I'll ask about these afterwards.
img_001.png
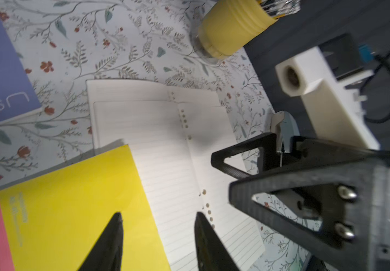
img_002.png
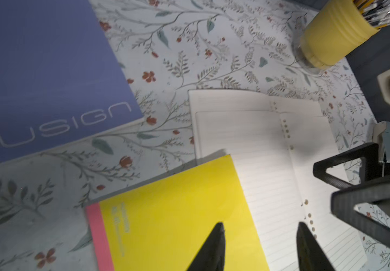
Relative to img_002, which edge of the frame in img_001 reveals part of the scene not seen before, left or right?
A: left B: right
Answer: B
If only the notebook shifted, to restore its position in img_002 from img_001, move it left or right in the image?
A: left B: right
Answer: B
